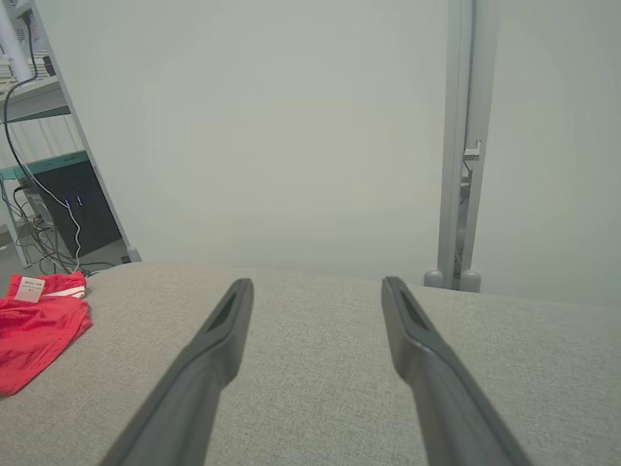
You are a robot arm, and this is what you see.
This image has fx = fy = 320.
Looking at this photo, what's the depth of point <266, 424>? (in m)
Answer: 0.243
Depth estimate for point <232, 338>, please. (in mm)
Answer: 81
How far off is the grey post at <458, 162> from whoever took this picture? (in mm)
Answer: 598
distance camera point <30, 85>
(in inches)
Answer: 38.1
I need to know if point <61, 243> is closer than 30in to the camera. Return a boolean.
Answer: false
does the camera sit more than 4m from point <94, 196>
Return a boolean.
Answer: false
